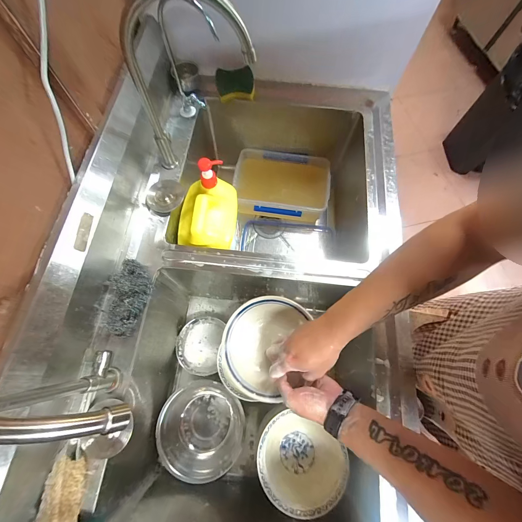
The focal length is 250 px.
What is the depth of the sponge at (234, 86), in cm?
68.8
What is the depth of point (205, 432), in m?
0.58
